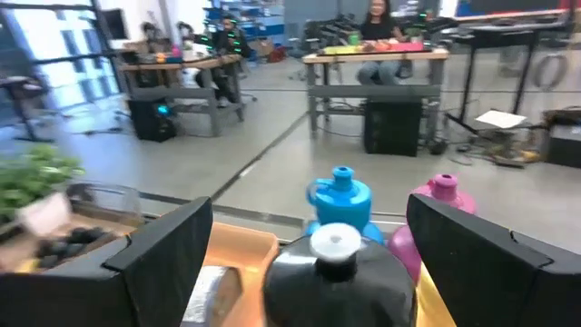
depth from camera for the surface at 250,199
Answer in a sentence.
The camera is separated from the surface at 250,199 by 2.19 metres.
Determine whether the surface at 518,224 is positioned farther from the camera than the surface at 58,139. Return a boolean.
false
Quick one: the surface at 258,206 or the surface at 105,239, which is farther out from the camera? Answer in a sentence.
Of the surface at 105,239 and the surface at 258,206, the more distant from the viewpoint is the surface at 258,206.
